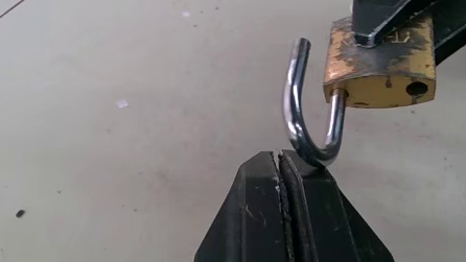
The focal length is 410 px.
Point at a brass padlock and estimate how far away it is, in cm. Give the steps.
Position in the image: (392, 73)
Opposite edges: (326, 63), (434, 60)
Span in pixels = √((434 - 326)² + (63 - 60)²) = 108 px
Real span ≈ 2.3 cm
Distance = focal length × real span / span in pixels = 410 × 2.3 / 108 = 8.7 cm
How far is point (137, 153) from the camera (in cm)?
18.2
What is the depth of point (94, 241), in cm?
15.0
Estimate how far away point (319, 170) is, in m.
0.08
